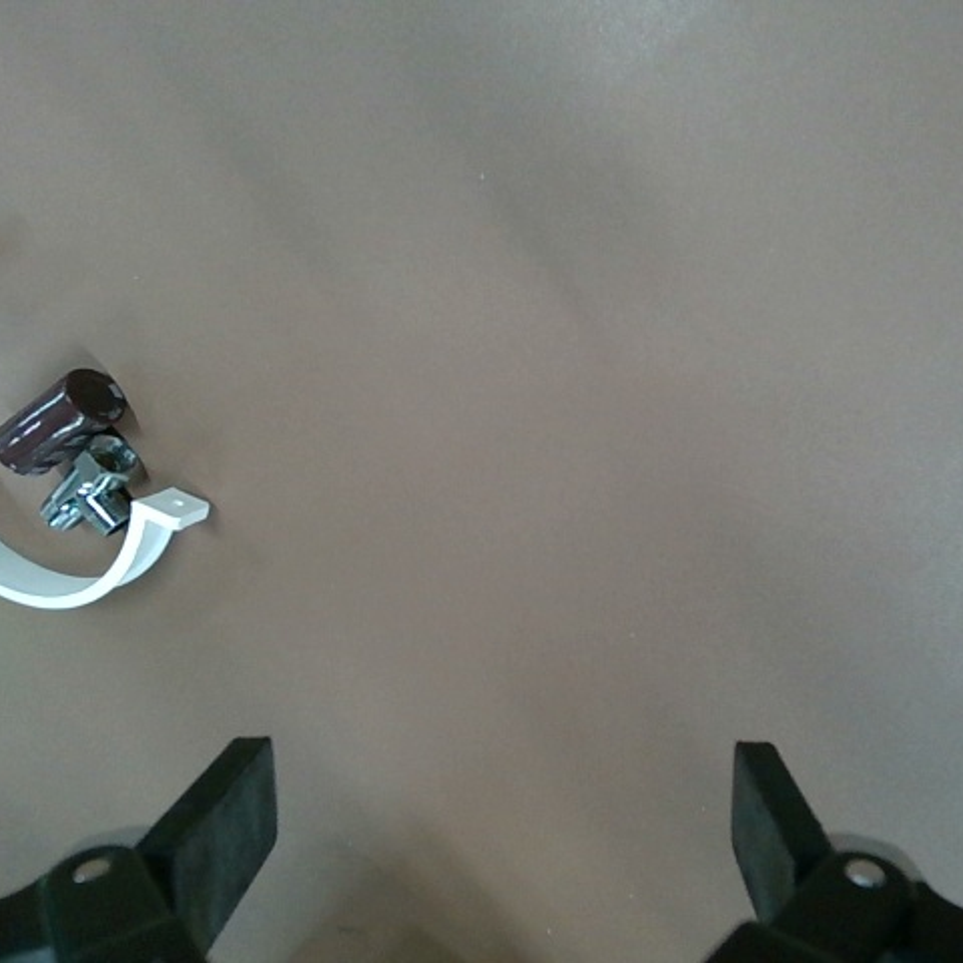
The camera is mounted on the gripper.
Prompt: How long is the brown cylinder at <85, 402> in reality (meters)?
Response: 0.066 meters

Prompt: Find the depth of the brown cylinder at <85, 402>. (in meters)
Response: 0.360 meters

Prompt: Do you know how wide the brown cylinder at <85, 402> is (meters)?
Response: 0.031 meters

